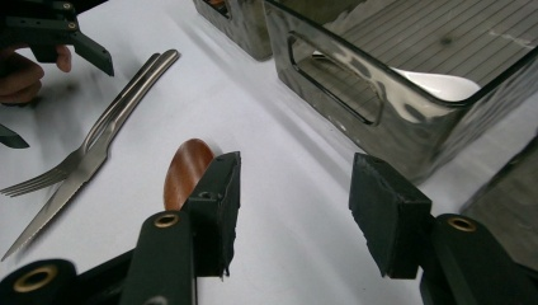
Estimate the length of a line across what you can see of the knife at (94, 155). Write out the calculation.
Real size ≈ 21.4 cm
Edge pixels: (29, 240), (177, 51)
Apparent size = √((177 - 29)² + (240 - 51)²) = 240 px
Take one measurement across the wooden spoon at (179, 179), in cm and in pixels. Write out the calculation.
Real size ≈ 5.1 cm
Edge pixels: (164, 204), (203, 141)
Apparent size = √((203 - 164)² + (204 - 141)²) = 74 px
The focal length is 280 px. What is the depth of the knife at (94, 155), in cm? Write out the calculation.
Depth = focal length · real size / apparent size = 280 · 21.4 / 240 = 25.0 cm
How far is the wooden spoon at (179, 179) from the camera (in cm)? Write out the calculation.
Depth = focal length · real size / apparent size = 280 · 5.1 / 74 = 19.3 cm
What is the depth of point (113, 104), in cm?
26.8
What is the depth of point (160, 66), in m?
0.289
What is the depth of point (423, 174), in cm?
16.0
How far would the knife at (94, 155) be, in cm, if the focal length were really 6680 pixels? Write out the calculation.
Depth = focal length · real size / apparent size = 6680 · 21.4 / 240 = 595.6 cm
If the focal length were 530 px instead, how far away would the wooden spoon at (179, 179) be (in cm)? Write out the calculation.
Depth = focal length · real size / apparent size = 530 · 5.1 / 74 = 36.5 cm
